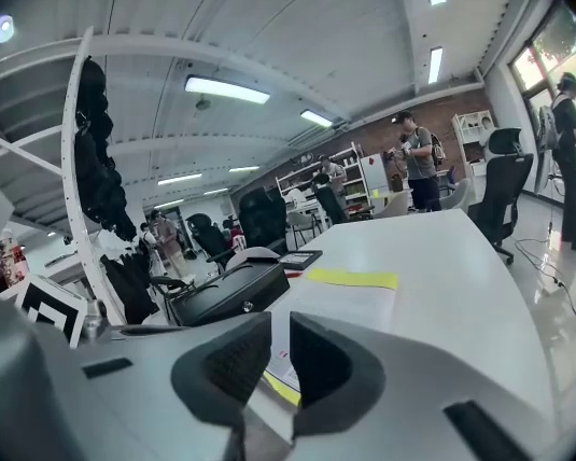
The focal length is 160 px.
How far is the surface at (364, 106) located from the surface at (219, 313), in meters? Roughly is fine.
4.95 m.
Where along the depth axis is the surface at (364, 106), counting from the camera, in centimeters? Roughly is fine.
333 cm.
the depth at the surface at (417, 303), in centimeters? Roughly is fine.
20 cm.
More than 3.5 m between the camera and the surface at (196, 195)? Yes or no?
Yes.
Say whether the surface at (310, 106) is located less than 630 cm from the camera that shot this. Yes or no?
Yes.
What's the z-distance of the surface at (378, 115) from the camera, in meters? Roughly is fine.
3.33 m.
